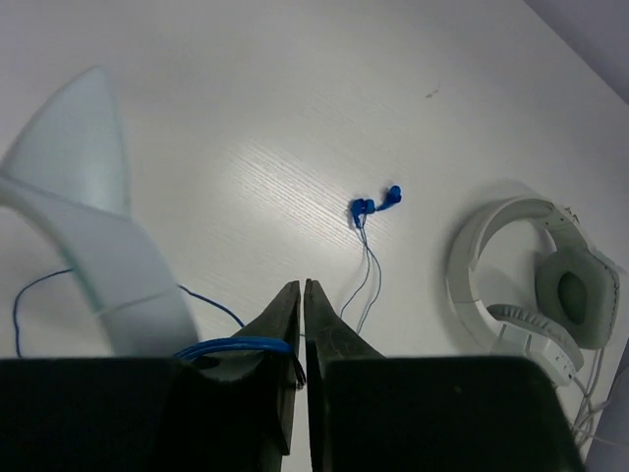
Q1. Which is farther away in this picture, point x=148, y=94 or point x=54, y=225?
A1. Point x=148, y=94 lies farther out.

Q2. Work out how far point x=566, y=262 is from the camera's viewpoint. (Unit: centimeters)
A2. Point x=566, y=262 sits about 45.6 centimeters away.

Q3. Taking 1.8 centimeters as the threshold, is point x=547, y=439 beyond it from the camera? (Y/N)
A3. Y

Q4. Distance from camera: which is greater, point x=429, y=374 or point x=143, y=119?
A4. Point x=143, y=119, it's more distant.

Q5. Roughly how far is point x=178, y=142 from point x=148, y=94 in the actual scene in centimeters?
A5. About 4.7 centimeters apart.

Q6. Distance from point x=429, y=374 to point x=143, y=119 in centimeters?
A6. Approximately 36.6 centimeters.

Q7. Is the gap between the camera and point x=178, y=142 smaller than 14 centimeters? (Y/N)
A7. N

